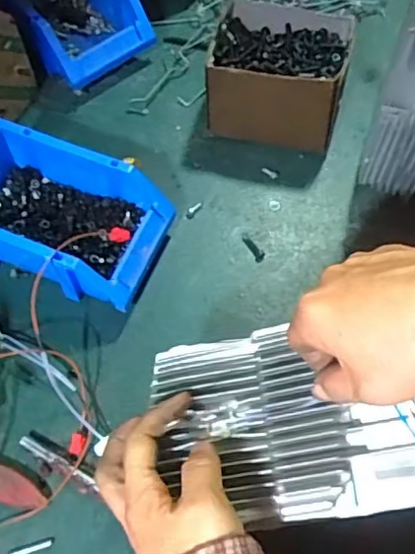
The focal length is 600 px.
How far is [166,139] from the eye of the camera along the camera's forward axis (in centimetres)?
65.0

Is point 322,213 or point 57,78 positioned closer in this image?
point 322,213

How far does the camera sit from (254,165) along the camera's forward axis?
0.637m

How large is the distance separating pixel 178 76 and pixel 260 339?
40.3 cm

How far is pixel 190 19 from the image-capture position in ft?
2.404

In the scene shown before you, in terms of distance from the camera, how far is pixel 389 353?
28.9cm

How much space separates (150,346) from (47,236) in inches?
5.80

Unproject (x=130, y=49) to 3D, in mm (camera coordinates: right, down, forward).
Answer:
(-86, -253, 671)

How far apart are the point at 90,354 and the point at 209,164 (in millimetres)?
238

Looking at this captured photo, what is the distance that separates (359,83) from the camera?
696mm

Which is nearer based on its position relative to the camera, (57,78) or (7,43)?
(7,43)

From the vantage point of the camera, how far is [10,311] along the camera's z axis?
55.5 cm

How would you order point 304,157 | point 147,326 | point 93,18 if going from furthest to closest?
point 93,18 → point 304,157 → point 147,326

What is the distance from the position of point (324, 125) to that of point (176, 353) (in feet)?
1.014

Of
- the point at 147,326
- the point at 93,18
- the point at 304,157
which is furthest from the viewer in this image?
the point at 93,18

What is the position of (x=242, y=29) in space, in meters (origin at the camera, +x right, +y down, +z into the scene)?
(0.036, -0.257, 0.624)

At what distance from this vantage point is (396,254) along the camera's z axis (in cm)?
32.1

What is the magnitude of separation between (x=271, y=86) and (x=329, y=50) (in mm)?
83

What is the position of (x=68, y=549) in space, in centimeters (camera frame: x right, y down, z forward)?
(-10.8, 21.2, 46.4)

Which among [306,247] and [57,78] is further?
[57,78]

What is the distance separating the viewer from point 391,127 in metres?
0.515

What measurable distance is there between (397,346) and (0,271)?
410 mm

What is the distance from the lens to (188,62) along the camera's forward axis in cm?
69.6
